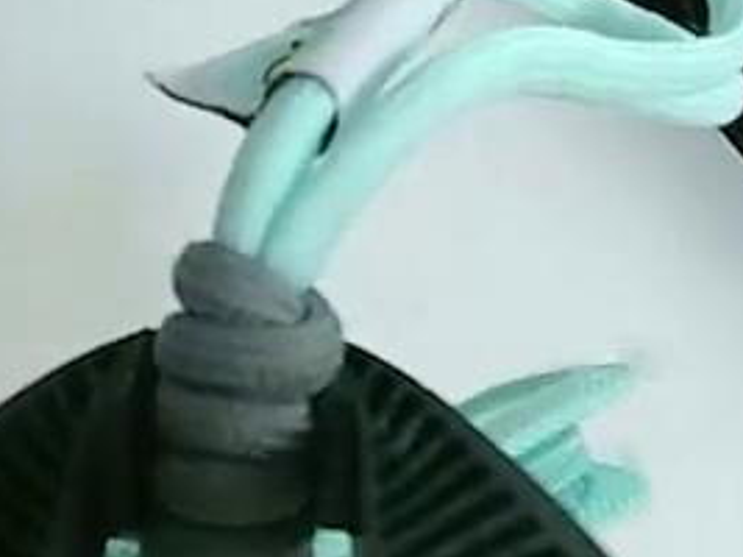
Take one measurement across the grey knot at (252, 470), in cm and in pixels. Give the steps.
True size ≈ 1.6 cm
Opposite edges: (157, 458), (311, 478)
Apparent size = √((311 − 157)² + (478 − 458)²) = 155 px
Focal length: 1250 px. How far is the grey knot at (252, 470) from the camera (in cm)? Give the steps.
Depth = focal length × true size ÷ apparent size = 1250 × 1.6 ÷ 155 = 12.9 cm
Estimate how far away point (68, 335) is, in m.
0.364
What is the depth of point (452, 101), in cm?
13.0
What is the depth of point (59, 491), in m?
0.109
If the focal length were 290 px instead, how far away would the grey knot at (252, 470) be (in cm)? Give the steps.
Depth = focal length × true size ÷ apparent size = 290 × 1.6 ÷ 155 = 3.0 cm
